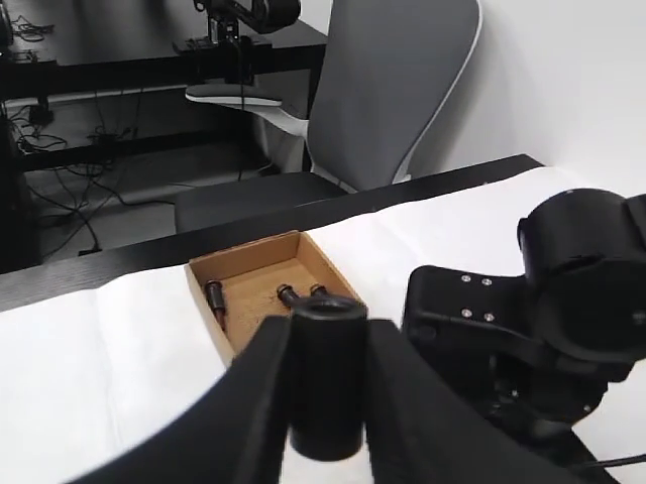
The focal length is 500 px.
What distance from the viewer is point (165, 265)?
63.1cm

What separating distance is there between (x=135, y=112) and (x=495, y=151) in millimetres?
1969

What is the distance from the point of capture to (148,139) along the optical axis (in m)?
2.195

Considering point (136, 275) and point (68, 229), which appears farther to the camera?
point (68, 229)

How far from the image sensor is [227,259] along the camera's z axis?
0.603 meters

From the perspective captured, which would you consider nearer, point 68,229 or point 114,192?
point 68,229

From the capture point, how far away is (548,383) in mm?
294

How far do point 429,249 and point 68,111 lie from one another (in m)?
2.405

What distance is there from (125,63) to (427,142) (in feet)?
2.501

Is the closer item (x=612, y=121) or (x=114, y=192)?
(x=612, y=121)

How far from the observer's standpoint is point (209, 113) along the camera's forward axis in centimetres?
248.1

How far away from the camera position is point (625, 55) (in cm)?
77.2

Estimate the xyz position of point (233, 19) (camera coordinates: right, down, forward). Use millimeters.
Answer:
(-232, -516, 1286)

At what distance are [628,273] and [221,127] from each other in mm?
2284

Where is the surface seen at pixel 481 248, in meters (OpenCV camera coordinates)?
(0.223, 0.040, 0.705)

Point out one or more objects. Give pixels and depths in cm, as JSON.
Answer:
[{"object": "black sleeve", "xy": [327, 397], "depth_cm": 10.7}]

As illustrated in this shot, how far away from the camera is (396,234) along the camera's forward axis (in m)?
0.717

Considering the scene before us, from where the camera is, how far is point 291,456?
1.449 ft
